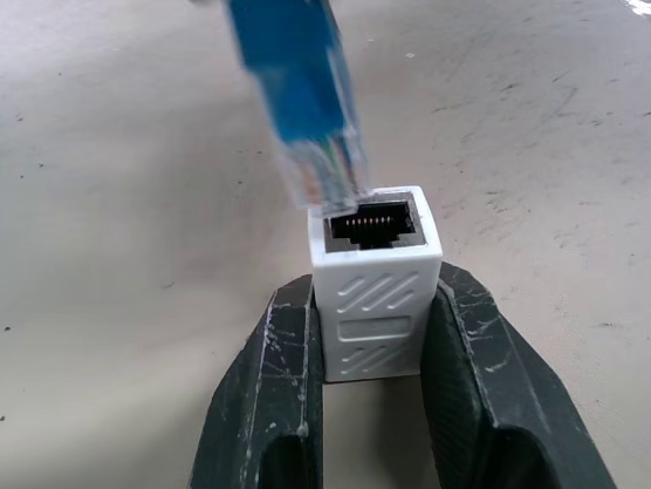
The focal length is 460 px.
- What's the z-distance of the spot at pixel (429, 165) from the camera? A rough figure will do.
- 13 cm
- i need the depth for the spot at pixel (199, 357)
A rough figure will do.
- 10 cm
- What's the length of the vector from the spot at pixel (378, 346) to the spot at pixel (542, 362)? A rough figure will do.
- 3 cm
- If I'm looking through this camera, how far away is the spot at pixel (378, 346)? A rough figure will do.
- 8 cm
